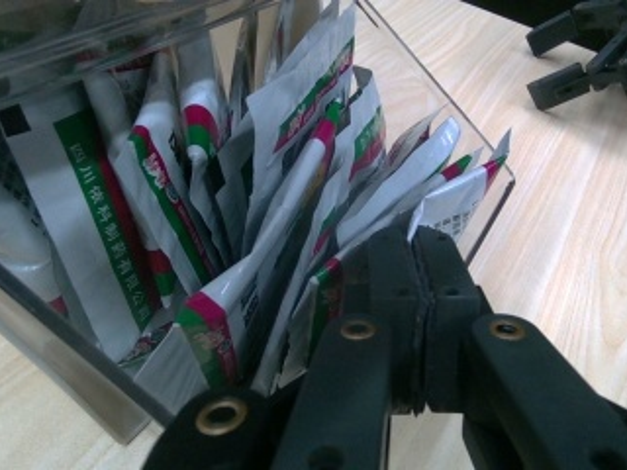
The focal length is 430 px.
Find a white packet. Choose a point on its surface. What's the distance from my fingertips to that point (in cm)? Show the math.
Where the fingertips would meet: at (402, 263), depth ~ 11.4 cm
White packet: at (49, 128), depth ~ 8.8 cm
Forward = object depth - fingertip depth = 8.8 - 11.4 = -2.6 cm
Right of the fingertips ~ -7.6 cm
Down from the fingertips ~ -3.0 cm
Distance = sqrt(forward**2 + right**2 + down**2) = sqrt((-2.6)**2 + (-7.6)**2 + (-3.0)**2) = 8.6 cm
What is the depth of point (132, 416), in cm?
14.6
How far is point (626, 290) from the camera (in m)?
0.226
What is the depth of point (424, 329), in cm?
8.2
